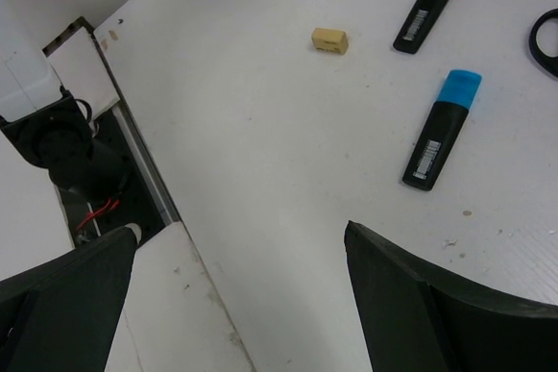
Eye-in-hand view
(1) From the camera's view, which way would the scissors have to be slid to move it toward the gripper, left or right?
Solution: left
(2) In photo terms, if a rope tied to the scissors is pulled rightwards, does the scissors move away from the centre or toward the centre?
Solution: away from the centre
